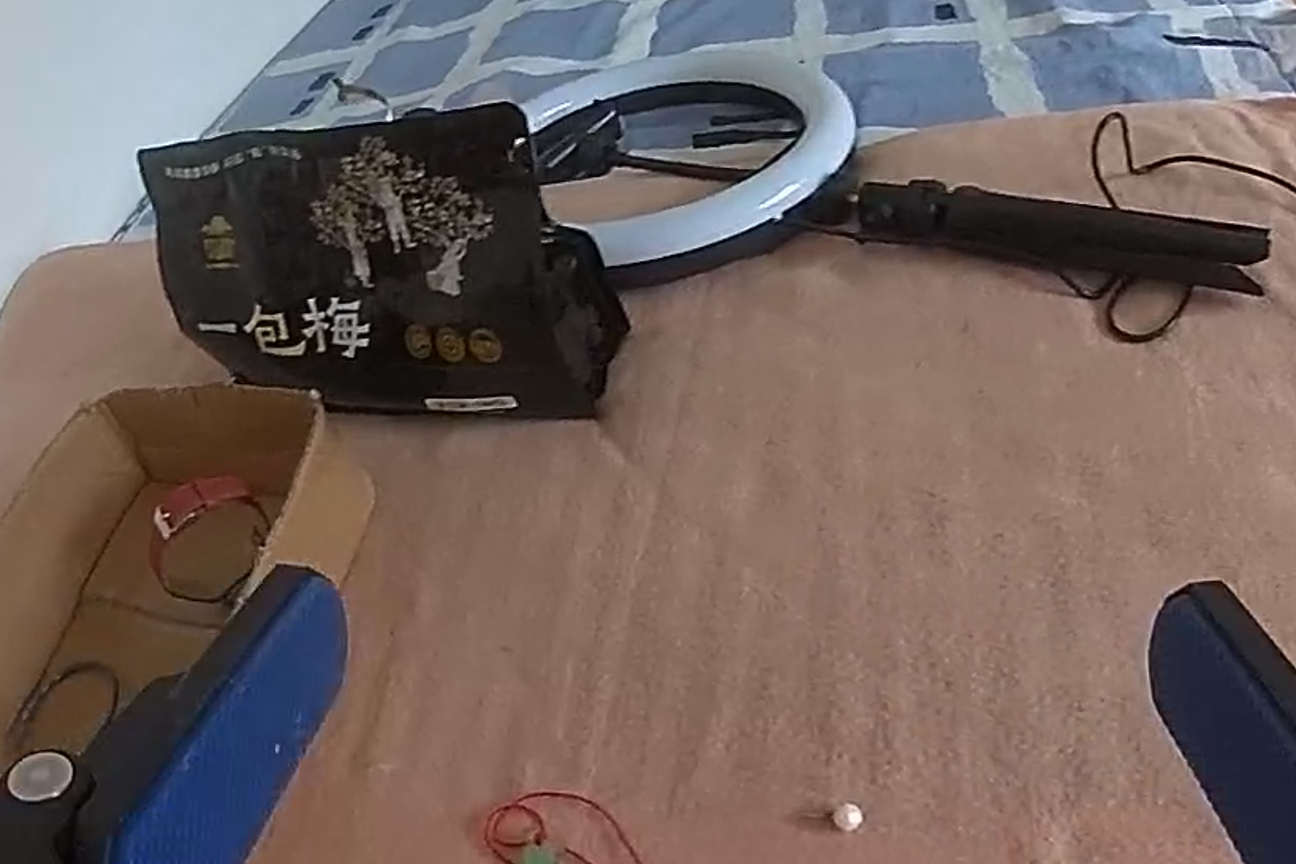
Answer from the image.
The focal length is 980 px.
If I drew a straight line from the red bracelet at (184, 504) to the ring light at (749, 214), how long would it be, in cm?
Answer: 30.4 centimeters
